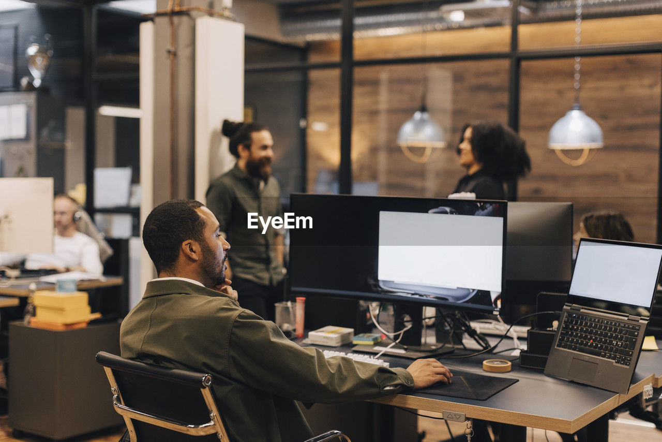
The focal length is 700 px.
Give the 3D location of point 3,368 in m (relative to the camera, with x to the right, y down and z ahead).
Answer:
(-1.97, 0.89, 4.22)

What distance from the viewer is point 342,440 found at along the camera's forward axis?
74.2 inches

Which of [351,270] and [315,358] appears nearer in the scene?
[315,358]

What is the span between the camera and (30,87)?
19.8 ft

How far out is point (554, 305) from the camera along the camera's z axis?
2328mm

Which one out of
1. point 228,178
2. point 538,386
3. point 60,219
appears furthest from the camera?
point 60,219

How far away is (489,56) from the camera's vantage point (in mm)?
4766

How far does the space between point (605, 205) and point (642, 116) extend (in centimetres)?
76

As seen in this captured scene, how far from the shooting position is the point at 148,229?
5.73 feet

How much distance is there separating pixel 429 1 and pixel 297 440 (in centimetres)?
458

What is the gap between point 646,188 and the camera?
5680 mm

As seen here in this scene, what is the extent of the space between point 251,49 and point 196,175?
7.37ft

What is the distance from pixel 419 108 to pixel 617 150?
1.68 m

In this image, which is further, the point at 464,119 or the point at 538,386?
the point at 464,119

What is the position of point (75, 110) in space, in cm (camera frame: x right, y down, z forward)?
(-237, -102, 652)

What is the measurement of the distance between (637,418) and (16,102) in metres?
5.49

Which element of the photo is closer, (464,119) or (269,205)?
(269,205)

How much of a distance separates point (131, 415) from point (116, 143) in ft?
17.0

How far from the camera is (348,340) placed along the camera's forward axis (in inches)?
98.7

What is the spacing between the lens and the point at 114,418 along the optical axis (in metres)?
3.62

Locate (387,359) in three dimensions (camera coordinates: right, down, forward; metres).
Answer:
(0.18, 0.44, 2.25)

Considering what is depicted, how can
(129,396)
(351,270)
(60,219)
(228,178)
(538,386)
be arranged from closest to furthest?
(129,396), (538,386), (351,270), (228,178), (60,219)

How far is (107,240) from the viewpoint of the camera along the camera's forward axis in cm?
480
